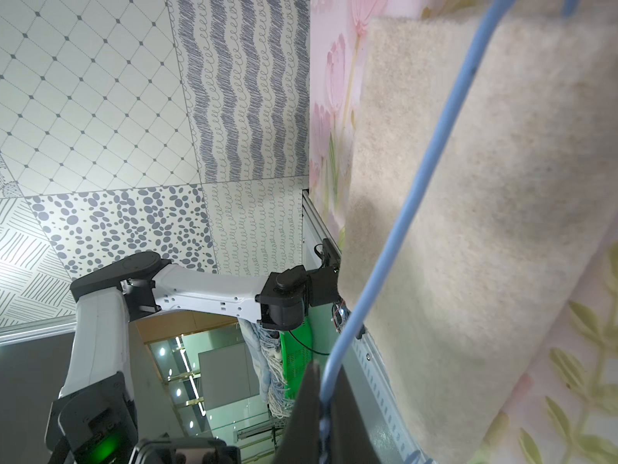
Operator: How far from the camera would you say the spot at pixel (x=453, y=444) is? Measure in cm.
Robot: Roughly 18.7 cm
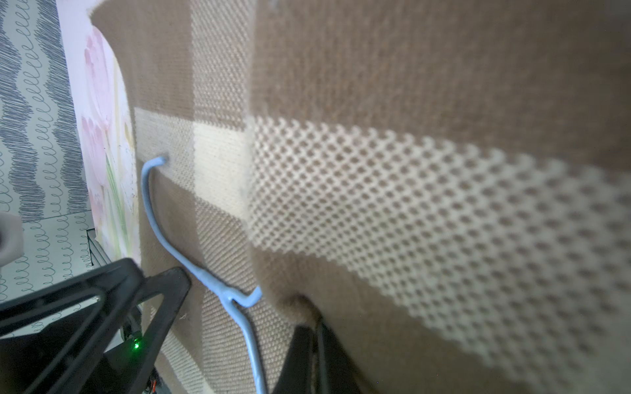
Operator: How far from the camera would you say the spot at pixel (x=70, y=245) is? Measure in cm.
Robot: Roughly 44.4 cm
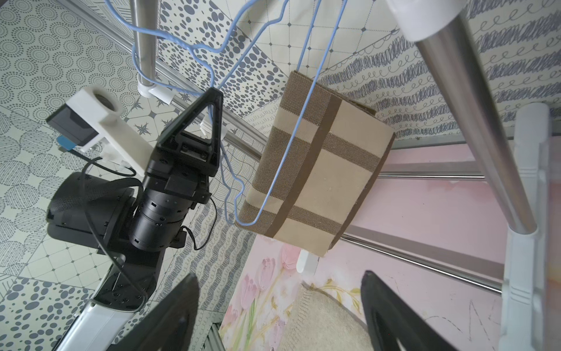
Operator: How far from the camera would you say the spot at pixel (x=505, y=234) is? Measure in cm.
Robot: Roughly 30.3 cm
